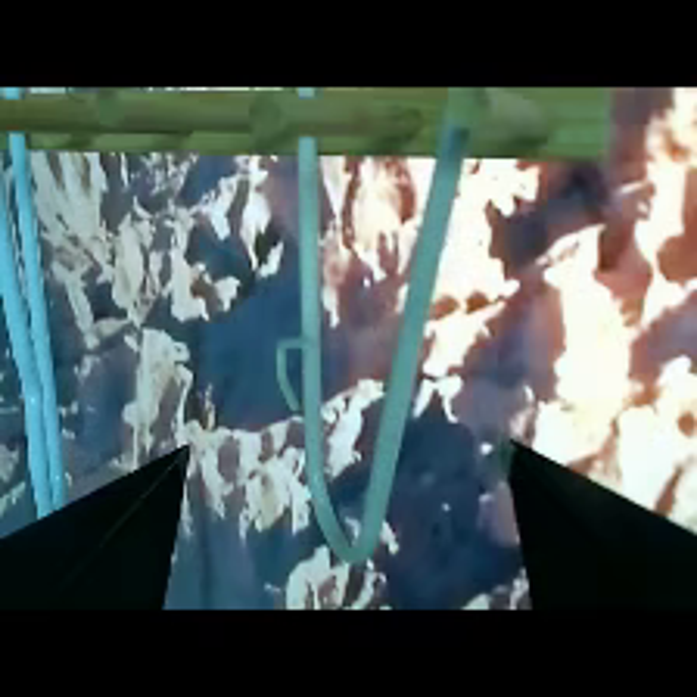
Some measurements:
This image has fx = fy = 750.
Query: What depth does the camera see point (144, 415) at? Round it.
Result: 30 cm
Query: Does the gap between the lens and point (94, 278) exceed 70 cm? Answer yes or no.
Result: no
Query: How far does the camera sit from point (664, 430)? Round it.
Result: 22 cm
